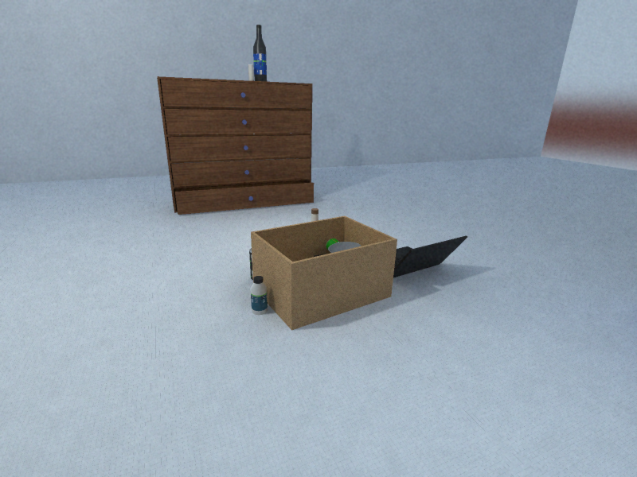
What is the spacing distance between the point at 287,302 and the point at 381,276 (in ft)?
1.137

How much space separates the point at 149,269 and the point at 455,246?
4.057 ft

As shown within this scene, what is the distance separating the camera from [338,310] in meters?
1.147

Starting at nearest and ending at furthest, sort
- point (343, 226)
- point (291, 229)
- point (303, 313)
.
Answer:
point (303, 313), point (291, 229), point (343, 226)

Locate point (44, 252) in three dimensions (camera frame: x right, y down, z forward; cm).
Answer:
(-120.4, 6.1, 156.4)

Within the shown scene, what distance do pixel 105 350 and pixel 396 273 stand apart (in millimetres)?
990

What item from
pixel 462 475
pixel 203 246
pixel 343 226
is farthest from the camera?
pixel 203 246

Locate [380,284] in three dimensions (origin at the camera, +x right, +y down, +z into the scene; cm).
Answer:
(21.1, 15.6, 121.4)

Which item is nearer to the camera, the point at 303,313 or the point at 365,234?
the point at 303,313

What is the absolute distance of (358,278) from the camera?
1.150 meters

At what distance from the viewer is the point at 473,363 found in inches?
37.24

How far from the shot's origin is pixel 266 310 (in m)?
1.151

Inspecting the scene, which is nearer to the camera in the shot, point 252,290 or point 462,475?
point 462,475

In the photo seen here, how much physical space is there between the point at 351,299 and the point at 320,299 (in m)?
0.126

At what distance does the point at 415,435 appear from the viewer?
0.736 meters

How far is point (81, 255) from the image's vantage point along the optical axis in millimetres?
1541

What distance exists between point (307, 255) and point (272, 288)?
0.903 feet

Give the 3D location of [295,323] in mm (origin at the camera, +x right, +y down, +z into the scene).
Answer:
(-68, 257, 1067)

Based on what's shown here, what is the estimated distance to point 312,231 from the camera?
135.3cm

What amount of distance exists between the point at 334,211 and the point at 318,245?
888mm

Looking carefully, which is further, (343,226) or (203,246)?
(203,246)

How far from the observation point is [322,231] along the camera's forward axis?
1379 mm

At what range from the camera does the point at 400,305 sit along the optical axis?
1.212 meters
